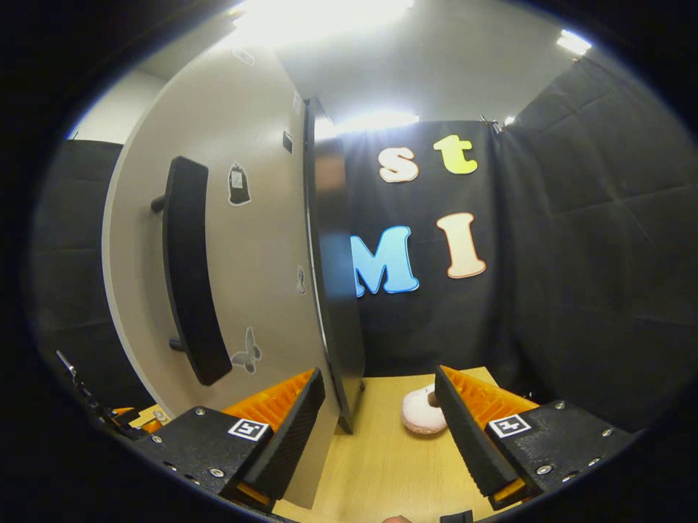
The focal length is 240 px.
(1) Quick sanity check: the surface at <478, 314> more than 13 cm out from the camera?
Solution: yes
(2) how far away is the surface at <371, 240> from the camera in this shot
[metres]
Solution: 0.30 m
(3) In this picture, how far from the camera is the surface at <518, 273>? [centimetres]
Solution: 23 cm
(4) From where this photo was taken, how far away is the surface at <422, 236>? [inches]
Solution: 11 in
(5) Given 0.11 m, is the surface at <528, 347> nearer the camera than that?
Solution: no
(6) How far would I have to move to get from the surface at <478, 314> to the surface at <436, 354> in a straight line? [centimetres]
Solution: 8 cm
